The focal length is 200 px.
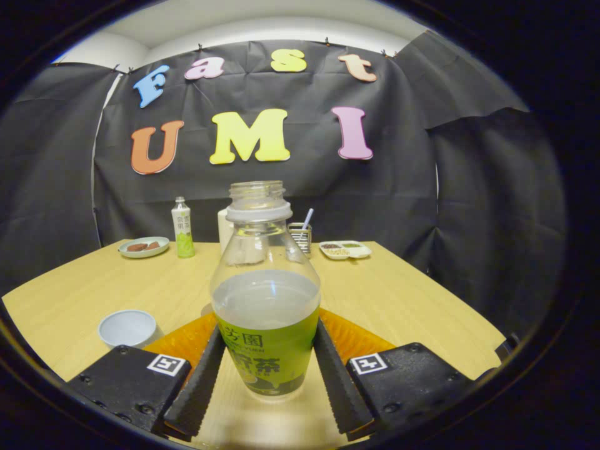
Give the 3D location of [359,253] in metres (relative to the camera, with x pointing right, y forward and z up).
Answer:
(0.183, 0.594, -0.098)

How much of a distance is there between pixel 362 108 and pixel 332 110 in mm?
158

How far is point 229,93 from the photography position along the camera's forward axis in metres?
0.727

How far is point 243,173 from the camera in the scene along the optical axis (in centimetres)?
78.4

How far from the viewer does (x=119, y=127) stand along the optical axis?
64.8 centimetres

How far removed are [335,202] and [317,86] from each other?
0.674m

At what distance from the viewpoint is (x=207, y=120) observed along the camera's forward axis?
73.7 centimetres

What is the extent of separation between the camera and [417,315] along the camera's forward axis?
0.277 metres

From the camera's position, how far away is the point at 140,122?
2.226 ft

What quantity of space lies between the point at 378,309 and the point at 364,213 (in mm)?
583

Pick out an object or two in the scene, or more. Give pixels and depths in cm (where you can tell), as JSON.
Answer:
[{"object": "wooden table", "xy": [402, 300], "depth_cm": 33.8}, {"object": "clear uncapped bottle", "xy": [265, 294]}, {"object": "white container", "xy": [223, 230], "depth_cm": 51.0}, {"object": "orange coaster", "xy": [184, 340], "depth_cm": 7.9}, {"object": "utensil", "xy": [301, 236], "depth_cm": 61.2}, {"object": "small capped bottle", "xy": [182, 228], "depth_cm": 54.3}]

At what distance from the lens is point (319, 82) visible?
2.474 ft

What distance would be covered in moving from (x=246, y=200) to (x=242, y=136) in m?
0.826

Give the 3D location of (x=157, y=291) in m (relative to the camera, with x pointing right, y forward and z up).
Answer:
(-0.304, 0.335, -0.169)

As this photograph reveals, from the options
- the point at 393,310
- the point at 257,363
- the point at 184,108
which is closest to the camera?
the point at 257,363

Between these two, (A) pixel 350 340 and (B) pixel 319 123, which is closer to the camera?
(A) pixel 350 340

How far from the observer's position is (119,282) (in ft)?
1.098

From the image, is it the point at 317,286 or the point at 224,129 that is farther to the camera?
the point at 224,129
